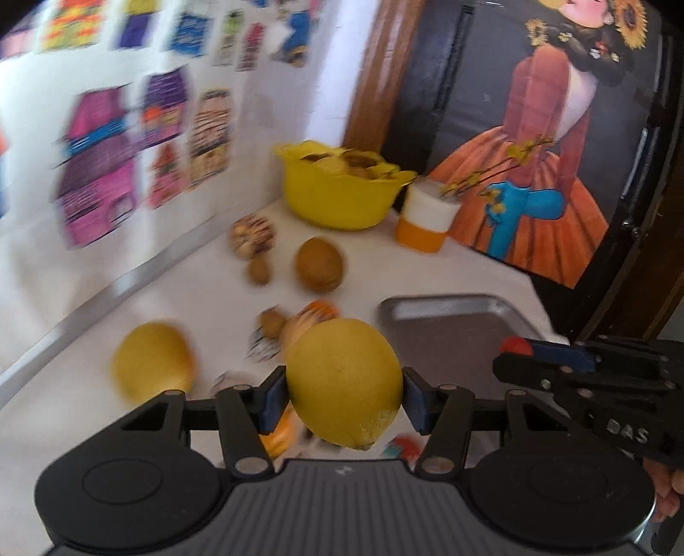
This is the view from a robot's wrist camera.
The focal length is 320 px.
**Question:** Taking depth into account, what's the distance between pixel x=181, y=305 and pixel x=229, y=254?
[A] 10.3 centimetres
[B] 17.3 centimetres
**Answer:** A

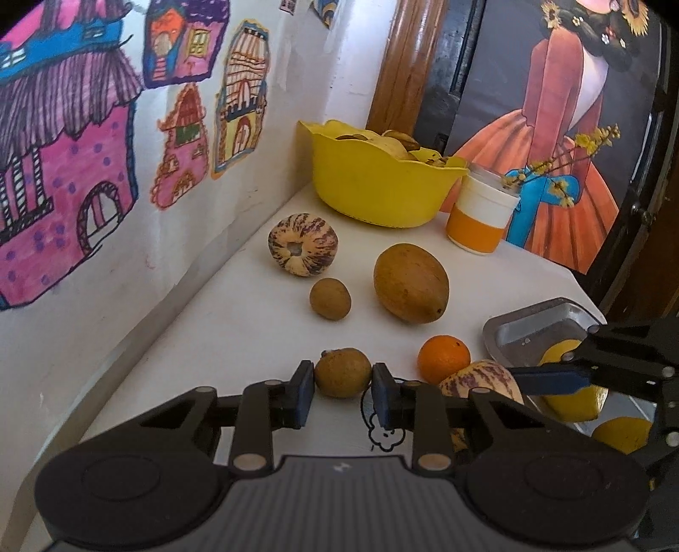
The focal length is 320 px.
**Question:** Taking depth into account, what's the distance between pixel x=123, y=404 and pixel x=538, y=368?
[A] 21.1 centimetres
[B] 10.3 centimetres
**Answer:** A

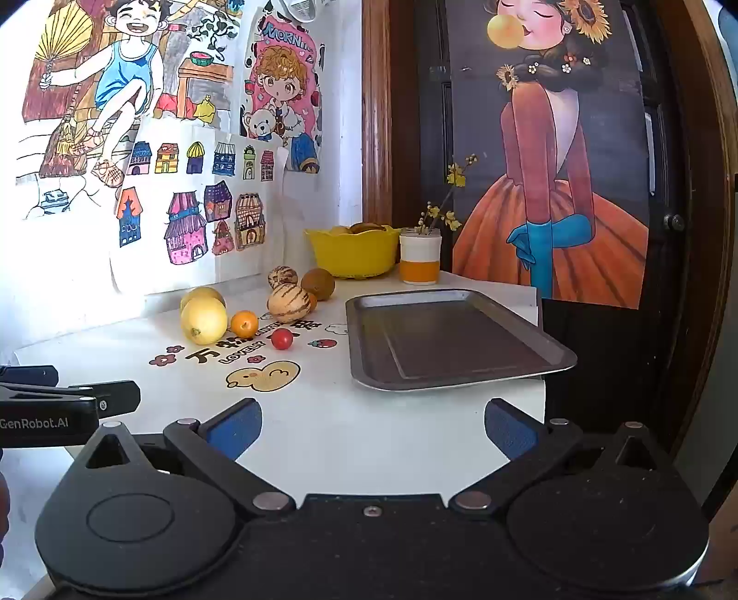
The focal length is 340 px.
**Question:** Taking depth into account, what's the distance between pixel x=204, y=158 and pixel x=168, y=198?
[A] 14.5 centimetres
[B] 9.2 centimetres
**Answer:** B

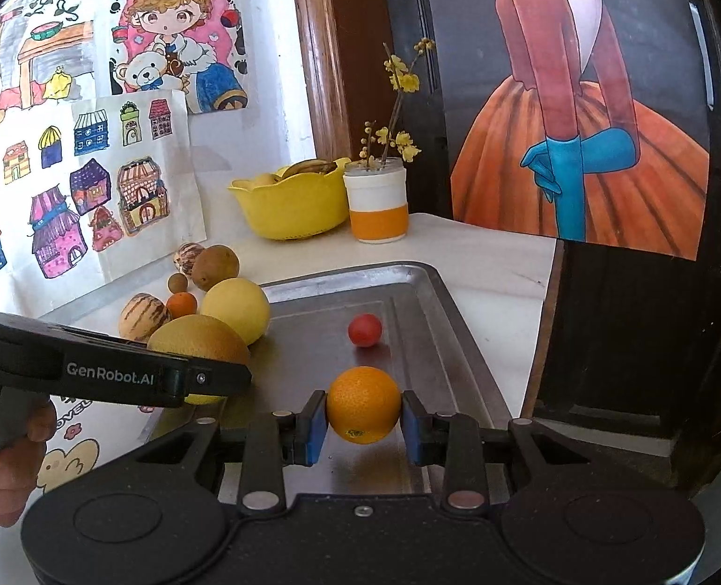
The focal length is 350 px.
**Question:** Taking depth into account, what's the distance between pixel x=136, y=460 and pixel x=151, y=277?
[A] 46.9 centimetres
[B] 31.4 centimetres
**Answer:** A

